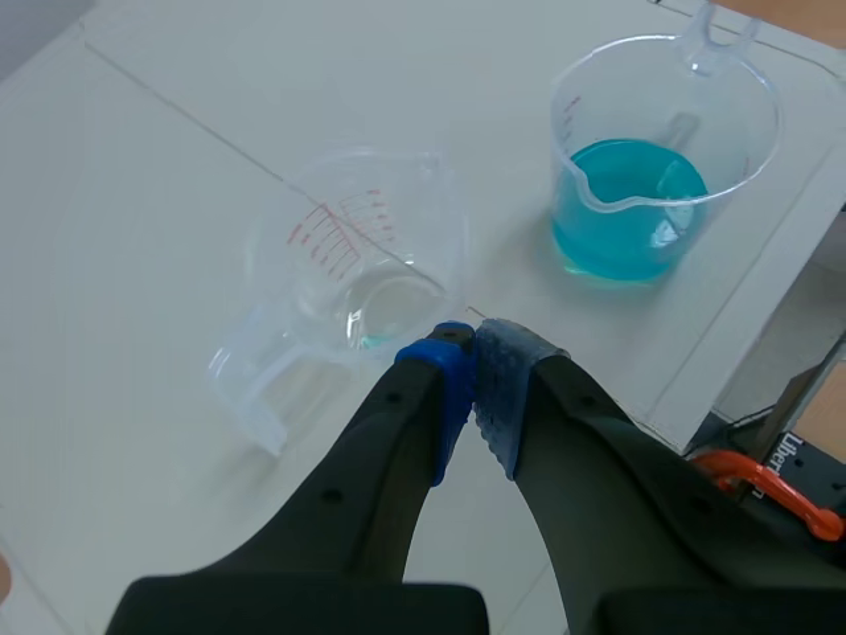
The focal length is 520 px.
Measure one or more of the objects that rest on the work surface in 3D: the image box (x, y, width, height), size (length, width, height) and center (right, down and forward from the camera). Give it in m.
1. clear plastic measuring cup: [551, 4, 230, 276]; [0.099, 0.089, 0.081]; [0.110, -0.073, 0.260] m

